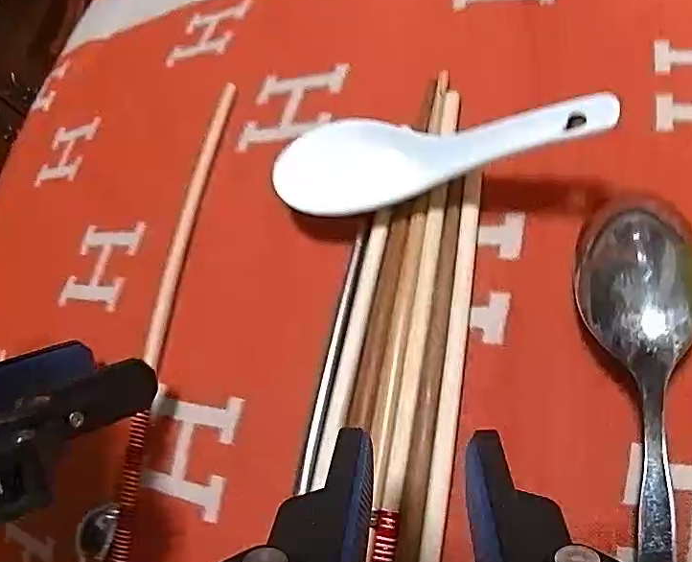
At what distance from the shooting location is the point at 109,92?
13.65 inches

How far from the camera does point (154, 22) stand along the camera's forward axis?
0.36 meters

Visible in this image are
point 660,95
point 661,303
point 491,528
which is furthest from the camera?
point 660,95

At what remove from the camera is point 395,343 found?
0.18 m

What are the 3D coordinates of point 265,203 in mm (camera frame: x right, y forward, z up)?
(-33, 238, 31)

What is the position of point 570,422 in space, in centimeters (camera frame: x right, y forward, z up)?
(6.3, 15.3, -4.0)

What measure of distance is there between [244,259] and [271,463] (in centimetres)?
8.2

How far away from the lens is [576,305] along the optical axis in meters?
0.17

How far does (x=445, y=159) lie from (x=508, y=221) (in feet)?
0.10

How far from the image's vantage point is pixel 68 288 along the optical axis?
280mm

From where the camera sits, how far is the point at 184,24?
339 millimetres

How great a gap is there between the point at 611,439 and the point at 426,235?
0.290ft

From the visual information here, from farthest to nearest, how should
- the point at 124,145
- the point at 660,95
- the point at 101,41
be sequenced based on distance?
the point at 101,41 > the point at 124,145 > the point at 660,95

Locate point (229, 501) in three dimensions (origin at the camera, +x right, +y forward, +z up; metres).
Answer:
(-0.042, 0.191, -0.075)

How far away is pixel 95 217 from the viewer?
293 millimetres

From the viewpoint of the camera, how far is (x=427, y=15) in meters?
0.24

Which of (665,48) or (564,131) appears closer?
(564,131)

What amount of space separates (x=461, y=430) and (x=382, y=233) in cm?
7.3

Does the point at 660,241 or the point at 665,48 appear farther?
the point at 665,48

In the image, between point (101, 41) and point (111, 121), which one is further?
point (101, 41)

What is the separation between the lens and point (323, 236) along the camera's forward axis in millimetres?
217

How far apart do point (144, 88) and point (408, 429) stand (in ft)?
0.87

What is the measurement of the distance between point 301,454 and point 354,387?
2.8cm
